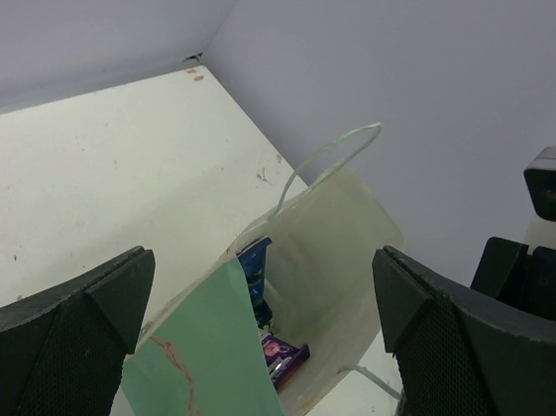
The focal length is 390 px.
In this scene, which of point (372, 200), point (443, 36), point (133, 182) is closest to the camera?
point (372, 200)

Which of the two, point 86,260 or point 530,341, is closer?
point 530,341

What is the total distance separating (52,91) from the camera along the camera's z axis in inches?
21.17

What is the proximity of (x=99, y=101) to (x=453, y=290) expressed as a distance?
0.606 metres

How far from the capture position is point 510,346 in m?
0.066

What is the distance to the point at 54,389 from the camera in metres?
0.085

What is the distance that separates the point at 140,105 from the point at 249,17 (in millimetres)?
303

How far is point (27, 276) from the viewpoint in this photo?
15.90 inches

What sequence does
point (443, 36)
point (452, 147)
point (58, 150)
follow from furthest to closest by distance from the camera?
point (452, 147) > point (443, 36) > point (58, 150)

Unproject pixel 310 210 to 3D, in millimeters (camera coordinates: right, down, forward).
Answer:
(37, 3, 435)

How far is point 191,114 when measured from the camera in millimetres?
699

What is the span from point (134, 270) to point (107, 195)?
42.5 cm

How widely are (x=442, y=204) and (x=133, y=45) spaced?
62.6 cm

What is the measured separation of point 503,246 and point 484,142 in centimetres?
50.9

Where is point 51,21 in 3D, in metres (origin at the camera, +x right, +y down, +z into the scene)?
(-0.267, -0.219, 0.451)

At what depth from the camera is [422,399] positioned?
0.328ft

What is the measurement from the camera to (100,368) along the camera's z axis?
0.349 feet

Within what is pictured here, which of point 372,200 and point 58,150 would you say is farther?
point 58,150

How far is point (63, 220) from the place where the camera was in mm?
458

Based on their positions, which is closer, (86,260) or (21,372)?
(21,372)

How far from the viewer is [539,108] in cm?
61.3

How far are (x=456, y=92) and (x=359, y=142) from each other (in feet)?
0.645

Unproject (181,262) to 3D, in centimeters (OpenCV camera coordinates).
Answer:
(-13.1, 7.5, 52.9)
